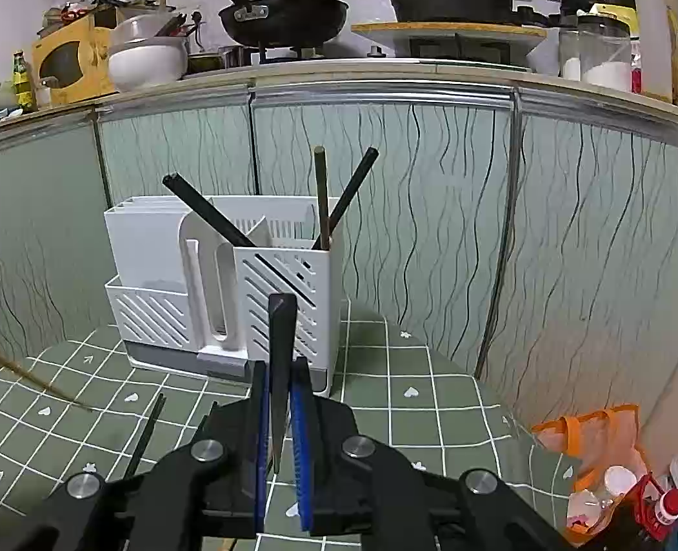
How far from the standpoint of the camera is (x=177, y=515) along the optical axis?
5.7 centimetres

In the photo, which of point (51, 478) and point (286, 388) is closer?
point (286, 388)

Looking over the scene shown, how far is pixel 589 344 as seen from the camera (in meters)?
0.60

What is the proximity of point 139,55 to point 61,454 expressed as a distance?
77.3 cm

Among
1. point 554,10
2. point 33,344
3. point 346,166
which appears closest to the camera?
point 346,166

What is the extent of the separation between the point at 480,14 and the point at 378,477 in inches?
33.50

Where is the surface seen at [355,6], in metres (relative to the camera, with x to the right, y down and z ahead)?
(0.083, -0.808, 1.000)

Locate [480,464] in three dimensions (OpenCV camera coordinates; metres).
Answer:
(0.131, 0.163, 0.307)

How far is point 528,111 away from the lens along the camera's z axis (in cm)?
49.4

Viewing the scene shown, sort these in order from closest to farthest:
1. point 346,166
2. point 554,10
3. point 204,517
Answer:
point 204,517 < point 346,166 < point 554,10

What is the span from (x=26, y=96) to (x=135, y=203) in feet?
3.63

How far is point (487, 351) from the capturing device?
2.248 feet

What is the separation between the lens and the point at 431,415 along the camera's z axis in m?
0.37

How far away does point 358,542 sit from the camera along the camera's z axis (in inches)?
9.78

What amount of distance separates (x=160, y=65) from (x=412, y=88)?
53.9cm

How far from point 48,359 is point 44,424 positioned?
0.12 metres

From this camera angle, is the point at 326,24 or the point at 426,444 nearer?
the point at 426,444

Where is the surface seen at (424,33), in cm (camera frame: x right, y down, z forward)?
(19.6, -49.2, 69.8)

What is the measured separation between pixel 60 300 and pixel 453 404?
88.1 centimetres

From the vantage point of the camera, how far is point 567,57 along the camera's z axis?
556mm

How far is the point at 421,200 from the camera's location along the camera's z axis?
0.63 metres

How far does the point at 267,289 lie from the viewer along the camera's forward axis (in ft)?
1.11

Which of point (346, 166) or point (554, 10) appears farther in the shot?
point (554, 10)
